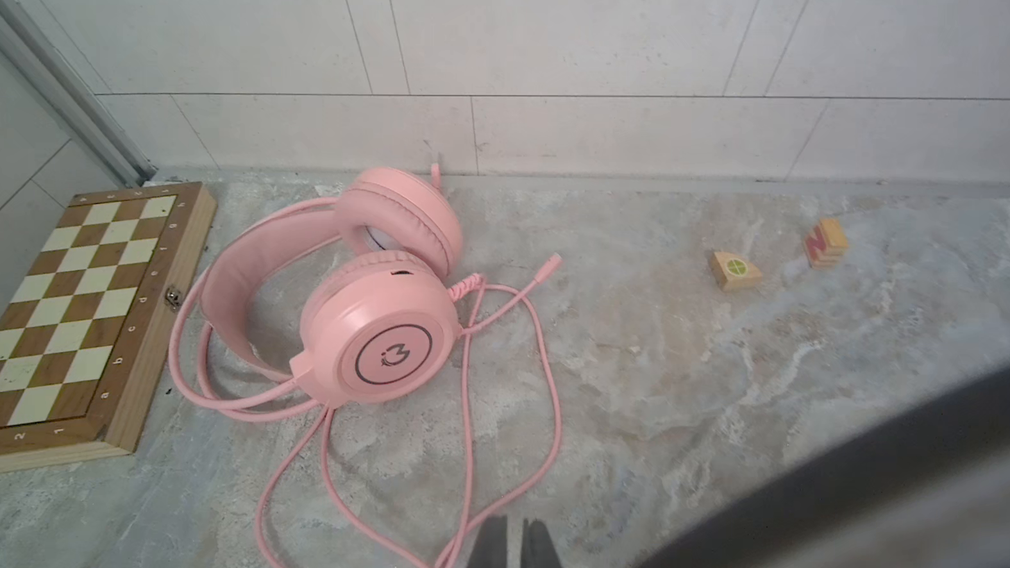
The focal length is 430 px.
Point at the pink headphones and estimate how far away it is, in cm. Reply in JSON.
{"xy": [379, 316], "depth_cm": 25.6}
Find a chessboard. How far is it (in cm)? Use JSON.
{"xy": [50, 401], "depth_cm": 30.2}
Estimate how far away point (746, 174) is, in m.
0.460
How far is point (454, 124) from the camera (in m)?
0.442
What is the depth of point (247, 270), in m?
0.366
